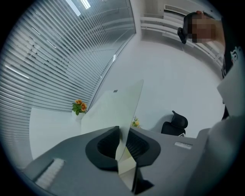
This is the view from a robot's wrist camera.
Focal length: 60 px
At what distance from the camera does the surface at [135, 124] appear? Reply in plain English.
Estimated at 20.5 in.
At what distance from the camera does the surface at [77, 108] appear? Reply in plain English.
Estimated at 12.6 in.
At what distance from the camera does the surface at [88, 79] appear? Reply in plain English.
Estimated at 19.3 in.
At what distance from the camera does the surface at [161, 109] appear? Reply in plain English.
Estimated at 25.7 in.
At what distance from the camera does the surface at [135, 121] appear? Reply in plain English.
Estimated at 21.8 in.
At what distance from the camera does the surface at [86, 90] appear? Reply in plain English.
Estimated at 20.0 in.
